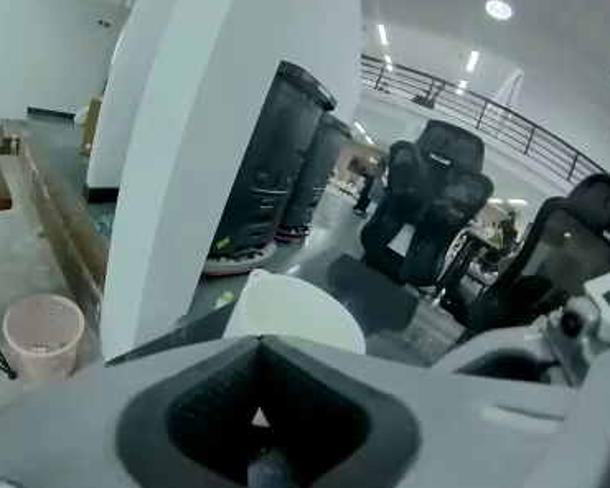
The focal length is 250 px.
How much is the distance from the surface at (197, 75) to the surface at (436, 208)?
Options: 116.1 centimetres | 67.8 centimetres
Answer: 116.1 centimetres
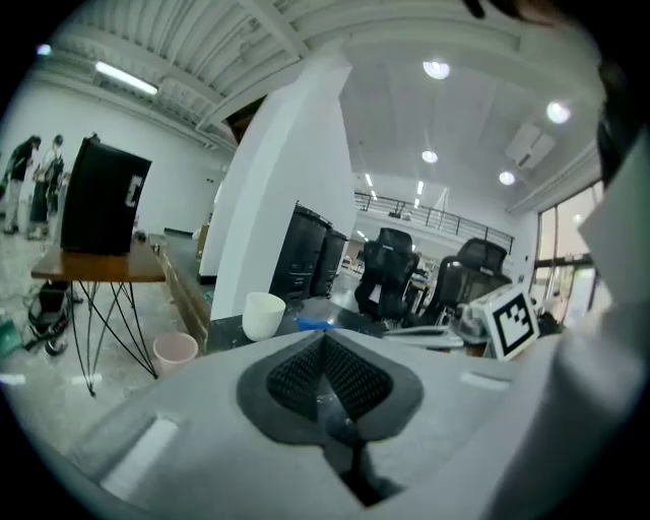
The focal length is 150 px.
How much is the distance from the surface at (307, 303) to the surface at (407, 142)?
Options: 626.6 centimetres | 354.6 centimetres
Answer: 626.6 centimetres
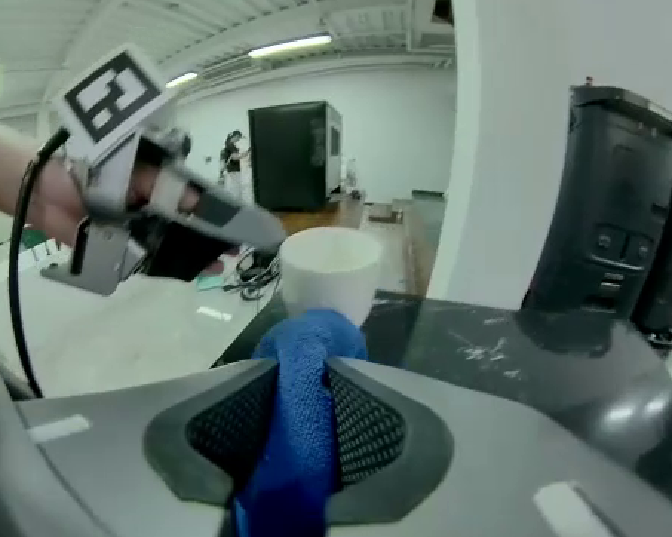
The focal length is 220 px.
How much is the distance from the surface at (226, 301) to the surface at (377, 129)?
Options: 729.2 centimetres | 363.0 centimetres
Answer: 363.0 centimetres
